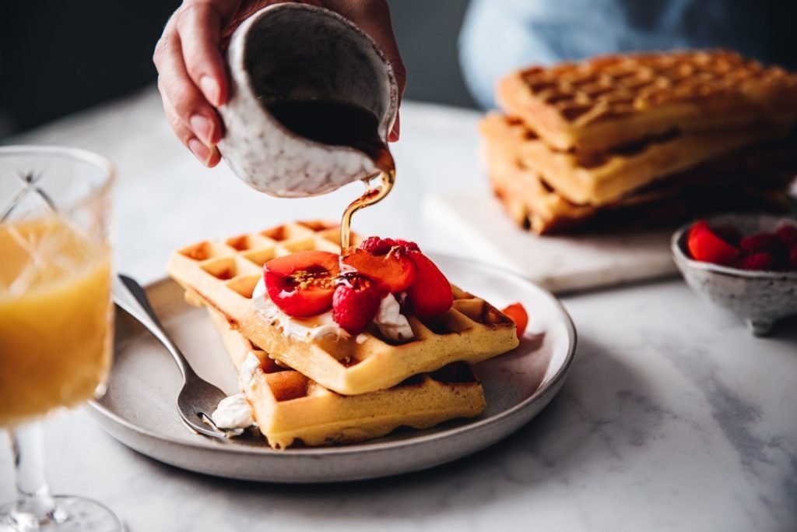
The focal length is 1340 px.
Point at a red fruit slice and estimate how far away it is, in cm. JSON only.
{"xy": [302, 281], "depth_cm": 70.5}
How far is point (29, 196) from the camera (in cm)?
64.5
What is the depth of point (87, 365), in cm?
59.7
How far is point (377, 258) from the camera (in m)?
0.698
